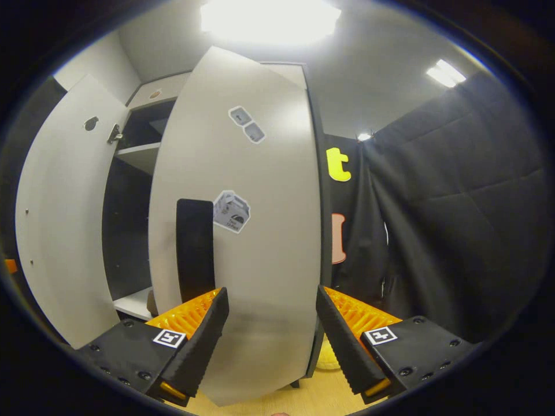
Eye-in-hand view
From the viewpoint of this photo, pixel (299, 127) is 0.292 m away.
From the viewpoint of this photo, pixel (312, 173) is 0.282 m away.
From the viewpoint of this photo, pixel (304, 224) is 0.262 m away.
